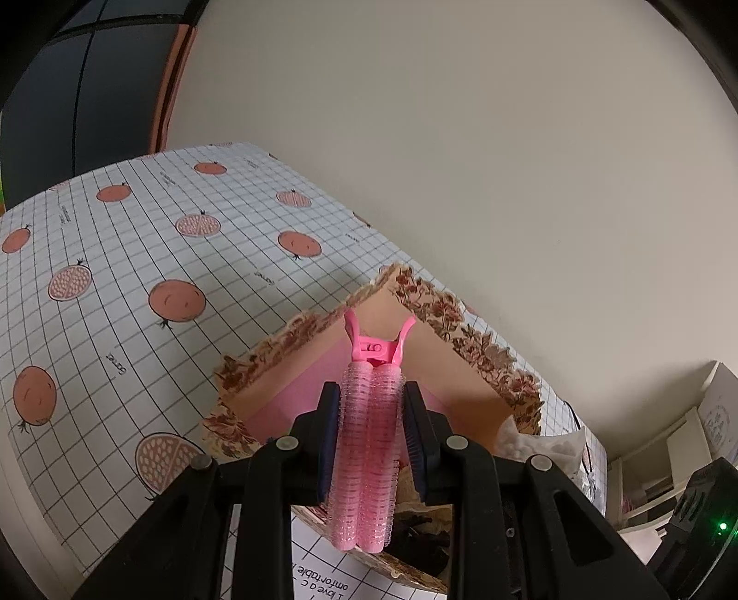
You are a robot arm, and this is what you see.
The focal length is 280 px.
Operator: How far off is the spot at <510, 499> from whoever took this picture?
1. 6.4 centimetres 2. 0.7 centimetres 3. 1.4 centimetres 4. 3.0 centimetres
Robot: 1
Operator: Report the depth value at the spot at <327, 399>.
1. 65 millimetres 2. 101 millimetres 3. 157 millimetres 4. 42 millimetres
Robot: 2
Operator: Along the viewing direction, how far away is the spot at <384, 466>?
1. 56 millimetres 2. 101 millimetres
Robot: 2
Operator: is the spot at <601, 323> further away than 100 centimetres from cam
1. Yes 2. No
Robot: 2
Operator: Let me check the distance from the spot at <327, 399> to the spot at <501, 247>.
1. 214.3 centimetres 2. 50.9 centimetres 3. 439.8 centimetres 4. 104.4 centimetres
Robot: 2
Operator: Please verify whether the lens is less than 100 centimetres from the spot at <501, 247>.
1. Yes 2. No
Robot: 1
